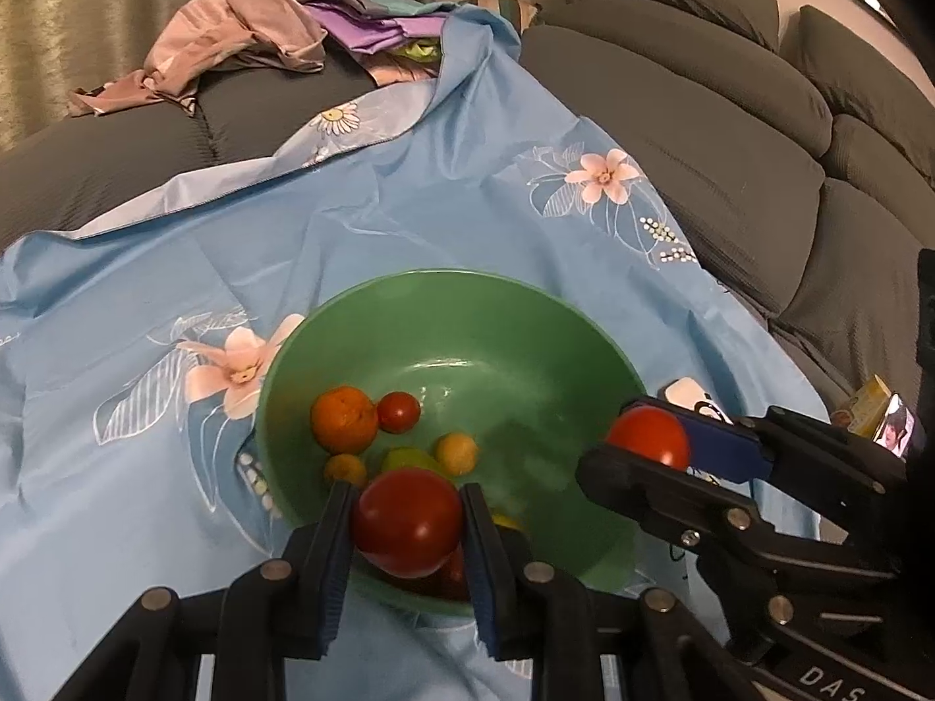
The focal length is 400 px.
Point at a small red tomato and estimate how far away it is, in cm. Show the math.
Location: (399, 412)
Endpoints: (395, 391), (403, 433)
Span in pixels = sqrt((403 - 395)**2 + (433 - 391)**2) = 43 px
Physical span ~ 2.7 cm
Distance from the camera = focal length * physical span / span in pixels = 400 * 2.7 / 43 = 25.1 cm
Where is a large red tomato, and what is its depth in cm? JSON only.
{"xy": [408, 530], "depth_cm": 9.7}
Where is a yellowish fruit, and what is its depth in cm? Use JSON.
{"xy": [455, 452], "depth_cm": 23.5}
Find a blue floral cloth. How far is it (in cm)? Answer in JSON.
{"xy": [82, 371], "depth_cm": 27.3}
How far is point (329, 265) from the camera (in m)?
0.364
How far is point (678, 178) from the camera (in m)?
0.471
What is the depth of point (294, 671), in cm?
16.9
